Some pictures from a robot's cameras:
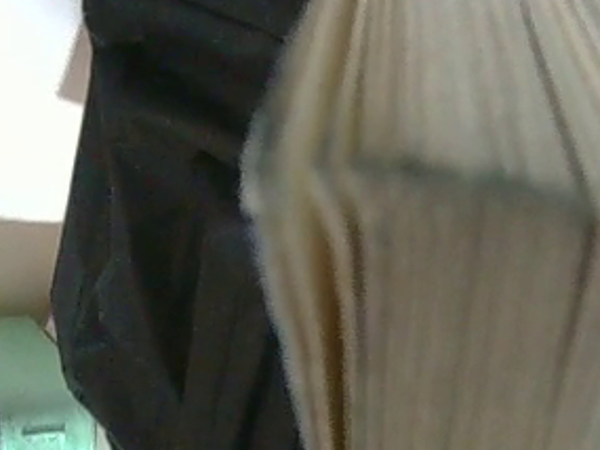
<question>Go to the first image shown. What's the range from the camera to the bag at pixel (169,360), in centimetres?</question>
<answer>43.4 cm.</answer>
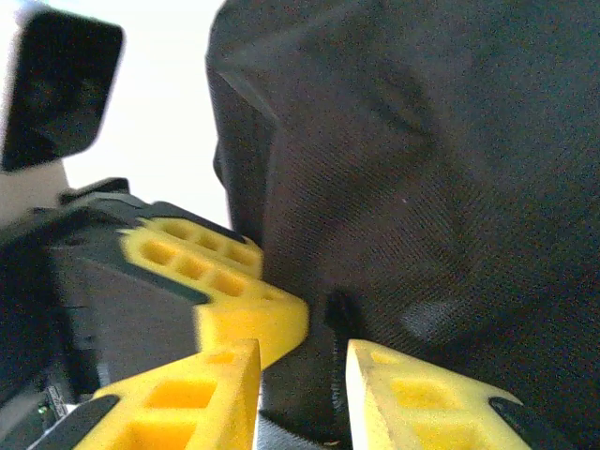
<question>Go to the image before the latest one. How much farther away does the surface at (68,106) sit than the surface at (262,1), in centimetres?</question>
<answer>28.4 cm.</answer>
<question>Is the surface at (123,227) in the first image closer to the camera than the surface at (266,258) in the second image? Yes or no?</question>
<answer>No.</answer>
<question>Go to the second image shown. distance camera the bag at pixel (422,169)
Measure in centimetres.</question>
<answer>9.8 cm.</answer>
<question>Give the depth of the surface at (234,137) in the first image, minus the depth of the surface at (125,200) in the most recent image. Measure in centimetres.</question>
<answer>25.0 cm.</answer>
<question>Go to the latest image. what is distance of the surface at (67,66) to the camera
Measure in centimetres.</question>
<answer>9.9 cm.</answer>
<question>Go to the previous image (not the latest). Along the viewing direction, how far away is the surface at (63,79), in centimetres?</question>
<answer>62.5 cm.</answer>
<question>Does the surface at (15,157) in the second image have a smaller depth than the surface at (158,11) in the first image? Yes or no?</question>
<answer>Yes.</answer>
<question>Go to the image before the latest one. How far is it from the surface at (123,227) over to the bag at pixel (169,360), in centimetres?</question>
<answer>7.2 cm.</answer>
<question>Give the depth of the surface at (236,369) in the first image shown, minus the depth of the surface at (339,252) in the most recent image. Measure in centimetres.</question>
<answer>28.7 cm.</answer>
